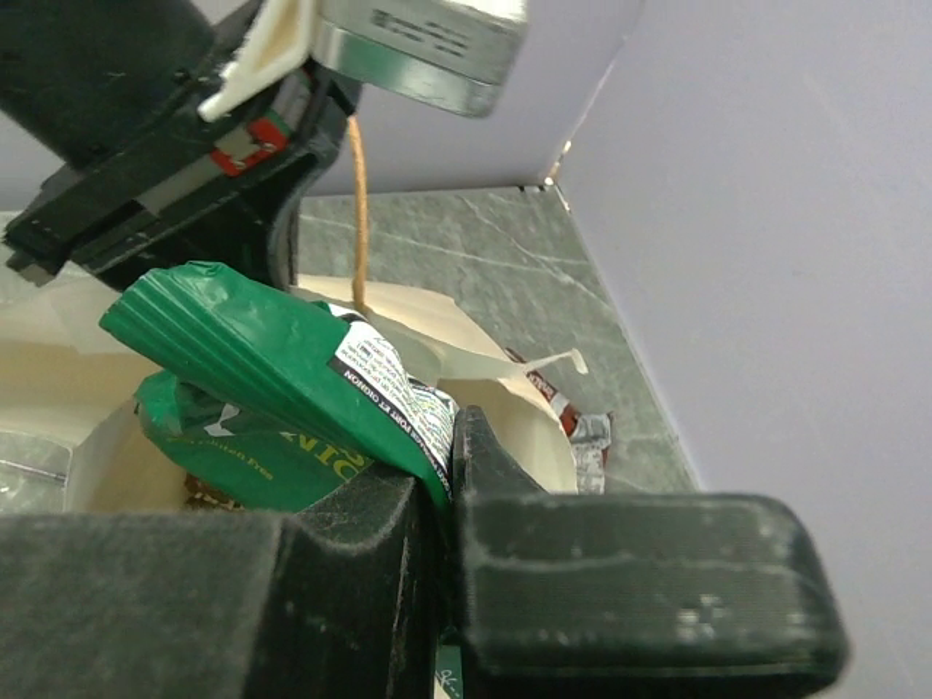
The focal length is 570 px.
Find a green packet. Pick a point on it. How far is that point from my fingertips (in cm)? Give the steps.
Where the fingertips would meet: pixel (465, 410), depth ≈ 14.9 cm
Green packet: pixel (302, 364), depth ≈ 8.9 cm
Ahead = object depth − fingertip depth = 8.9 − 14.9 = -6.0 cm
Right of the fingertips ≈ -2.4 cm
Down from the fingertips ≈ -1.4 cm
Straight-line distance = √(ahead² + right² + down²) = √((-6.0)² + (-2.4)² + (-1.4)²) = 6.6 cm
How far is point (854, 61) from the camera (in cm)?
40.8
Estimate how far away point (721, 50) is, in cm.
50.7
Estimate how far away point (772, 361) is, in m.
0.511
